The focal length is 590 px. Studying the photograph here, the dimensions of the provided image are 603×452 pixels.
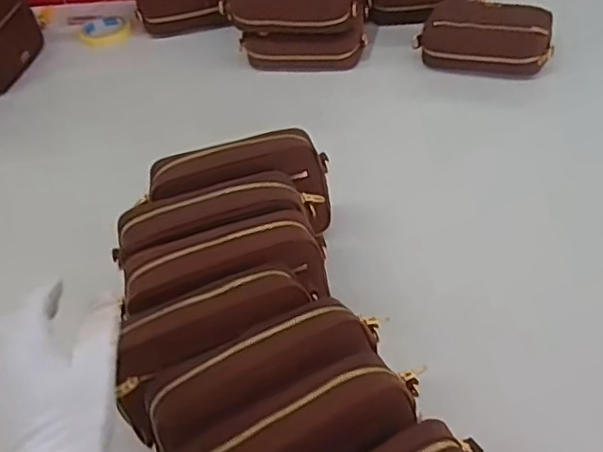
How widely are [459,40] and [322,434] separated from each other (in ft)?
2.311

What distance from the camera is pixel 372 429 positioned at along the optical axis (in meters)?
0.421

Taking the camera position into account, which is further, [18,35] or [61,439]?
[18,35]

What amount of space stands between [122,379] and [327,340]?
0.583 ft

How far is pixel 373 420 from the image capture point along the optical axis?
0.423 meters

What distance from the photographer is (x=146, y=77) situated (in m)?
1.171

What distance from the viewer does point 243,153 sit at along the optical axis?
2.191 feet

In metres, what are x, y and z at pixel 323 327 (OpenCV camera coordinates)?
(0.019, 0.084, 0.471)

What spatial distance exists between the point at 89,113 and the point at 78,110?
0.019 m

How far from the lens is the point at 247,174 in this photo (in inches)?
26.00

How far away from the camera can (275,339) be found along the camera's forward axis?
46.0cm

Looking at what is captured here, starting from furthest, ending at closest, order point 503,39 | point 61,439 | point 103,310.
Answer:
point 503,39
point 103,310
point 61,439

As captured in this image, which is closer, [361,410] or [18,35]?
[361,410]

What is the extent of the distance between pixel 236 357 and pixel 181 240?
199mm

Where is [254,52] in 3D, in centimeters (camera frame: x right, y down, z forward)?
(-7.0, -27.0, 99.4)

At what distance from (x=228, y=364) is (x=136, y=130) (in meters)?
0.824

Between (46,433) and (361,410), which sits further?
(361,410)

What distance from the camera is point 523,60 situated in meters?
0.884

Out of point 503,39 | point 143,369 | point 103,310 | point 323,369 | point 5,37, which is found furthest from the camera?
point 5,37

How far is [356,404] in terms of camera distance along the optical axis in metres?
0.424

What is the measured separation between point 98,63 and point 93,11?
0.135 metres

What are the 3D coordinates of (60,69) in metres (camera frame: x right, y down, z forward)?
(-0.412, -0.264, 1.114)

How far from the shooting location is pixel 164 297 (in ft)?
1.826
